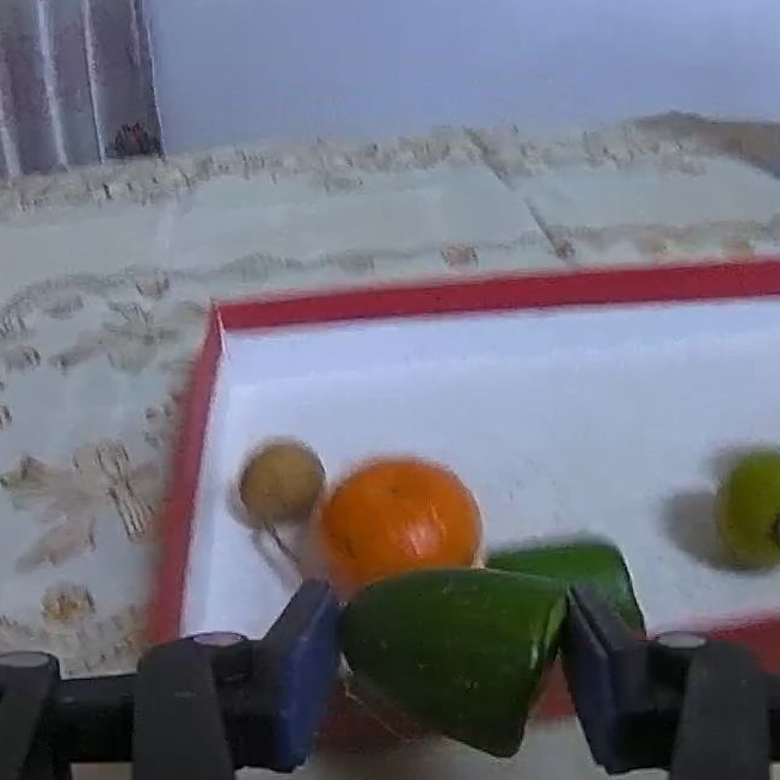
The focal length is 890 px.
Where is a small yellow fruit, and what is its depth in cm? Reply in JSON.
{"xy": [284, 476], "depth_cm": 26.4}
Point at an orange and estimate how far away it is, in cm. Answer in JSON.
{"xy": [397, 514], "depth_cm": 22.9}
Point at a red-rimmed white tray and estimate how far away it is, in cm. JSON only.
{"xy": [589, 400], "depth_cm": 33.2}
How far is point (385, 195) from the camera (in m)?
0.54
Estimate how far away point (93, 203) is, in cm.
54.9
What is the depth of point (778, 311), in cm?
37.5
